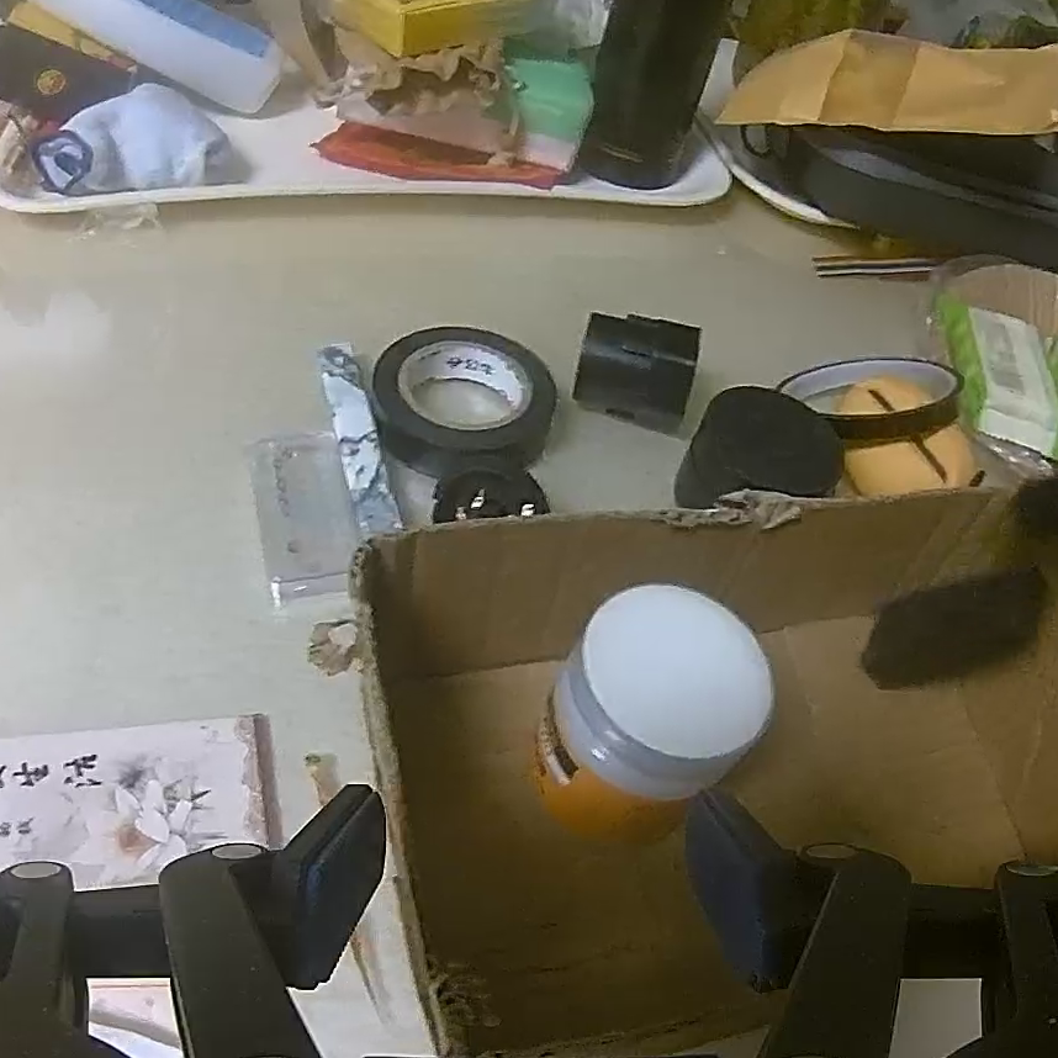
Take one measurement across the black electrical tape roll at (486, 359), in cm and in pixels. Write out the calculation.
Actual size ≈ 7.1 cm
Edge pixels: (375, 410), (555, 388)
Size in pixels = √((555 - 375)² + (410 - 388)²) = 181 px
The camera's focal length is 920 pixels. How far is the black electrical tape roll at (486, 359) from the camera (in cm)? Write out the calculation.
Depth = focal length · actual size / size in pixels = 920 · 7.1 / 181 = 36.1 cm
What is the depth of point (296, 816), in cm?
25.5
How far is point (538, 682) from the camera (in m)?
0.287
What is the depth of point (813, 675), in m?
0.310
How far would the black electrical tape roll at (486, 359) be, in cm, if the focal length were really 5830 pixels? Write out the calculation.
Depth = focal length · actual size / size in pixels = 5830 · 7.1 / 181 = 228.7 cm
